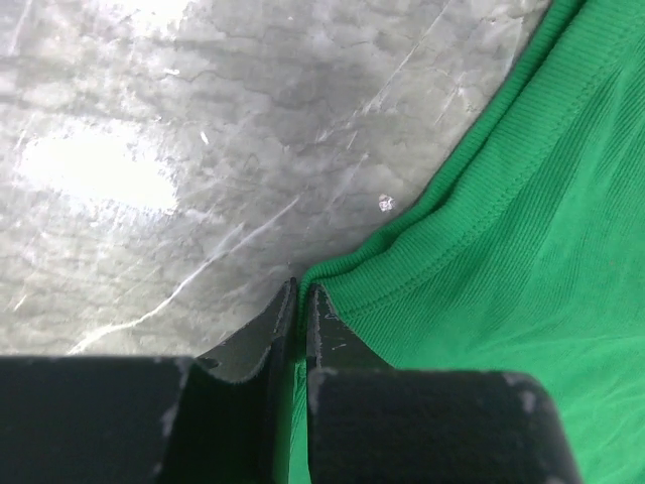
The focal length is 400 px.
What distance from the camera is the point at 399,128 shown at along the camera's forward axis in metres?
0.137

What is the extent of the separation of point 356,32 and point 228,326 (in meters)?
0.116

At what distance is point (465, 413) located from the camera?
31mm

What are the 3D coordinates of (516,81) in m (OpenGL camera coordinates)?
(0.068, 0.057, -0.137)

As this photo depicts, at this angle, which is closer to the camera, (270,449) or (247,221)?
(270,449)

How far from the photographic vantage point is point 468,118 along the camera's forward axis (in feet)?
0.460

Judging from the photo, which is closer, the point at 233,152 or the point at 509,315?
the point at 233,152

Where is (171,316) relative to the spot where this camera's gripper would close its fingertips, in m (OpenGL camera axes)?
(-0.052, -0.010, -0.003)

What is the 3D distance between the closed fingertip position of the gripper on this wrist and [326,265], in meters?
0.013

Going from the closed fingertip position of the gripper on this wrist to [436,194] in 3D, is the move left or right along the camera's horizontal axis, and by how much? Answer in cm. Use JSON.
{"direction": "right", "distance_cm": 5.0}

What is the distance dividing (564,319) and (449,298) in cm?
6.6

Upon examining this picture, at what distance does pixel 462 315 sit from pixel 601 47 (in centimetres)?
11.0

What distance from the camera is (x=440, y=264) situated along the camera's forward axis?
0.521 ft

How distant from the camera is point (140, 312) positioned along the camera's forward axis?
14.9 centimetres

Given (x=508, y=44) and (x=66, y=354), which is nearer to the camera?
(x=508, y=44)

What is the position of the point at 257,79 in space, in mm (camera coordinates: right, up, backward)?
(-20, 51, -122)

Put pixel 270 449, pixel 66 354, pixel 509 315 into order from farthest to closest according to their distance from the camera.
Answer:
pixel 509 315
pixel 66 354
pixel 270 449

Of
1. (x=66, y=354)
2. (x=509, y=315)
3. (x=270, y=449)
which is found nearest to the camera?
(x=270, y=449)

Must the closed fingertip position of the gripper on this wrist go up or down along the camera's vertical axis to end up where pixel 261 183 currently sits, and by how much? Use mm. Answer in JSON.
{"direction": "up", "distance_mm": 39}

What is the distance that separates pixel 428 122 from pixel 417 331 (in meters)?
0.087

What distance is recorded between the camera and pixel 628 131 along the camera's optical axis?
153 mm

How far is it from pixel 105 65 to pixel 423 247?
122 millimetres

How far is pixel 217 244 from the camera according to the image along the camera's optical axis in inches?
5.64

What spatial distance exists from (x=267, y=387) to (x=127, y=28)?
0.352ft

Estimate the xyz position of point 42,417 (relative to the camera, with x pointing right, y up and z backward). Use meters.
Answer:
(-0.022, -0.014, -0.031)

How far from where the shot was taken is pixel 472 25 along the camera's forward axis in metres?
0.127

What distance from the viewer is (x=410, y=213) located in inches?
5.99
